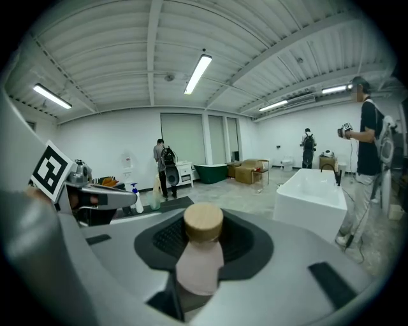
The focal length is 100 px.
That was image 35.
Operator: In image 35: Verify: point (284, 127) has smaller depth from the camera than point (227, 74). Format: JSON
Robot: {"answer": false}
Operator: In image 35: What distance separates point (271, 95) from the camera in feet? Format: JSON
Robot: {"answer_ft": 7.5}
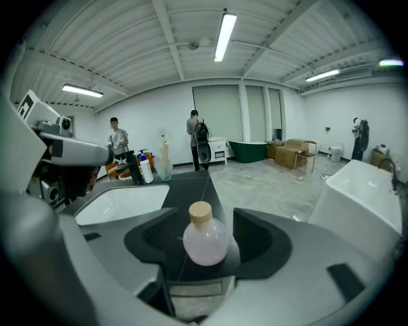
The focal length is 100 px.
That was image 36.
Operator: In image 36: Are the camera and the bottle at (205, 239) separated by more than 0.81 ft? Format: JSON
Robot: {"answer": false}
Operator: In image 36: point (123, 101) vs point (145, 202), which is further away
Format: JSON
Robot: {"answer": "point (123, 101)"}
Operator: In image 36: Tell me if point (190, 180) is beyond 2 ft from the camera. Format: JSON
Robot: {"answer": false}
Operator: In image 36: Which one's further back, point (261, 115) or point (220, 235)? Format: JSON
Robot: {"answer": "point (261, 115)"}
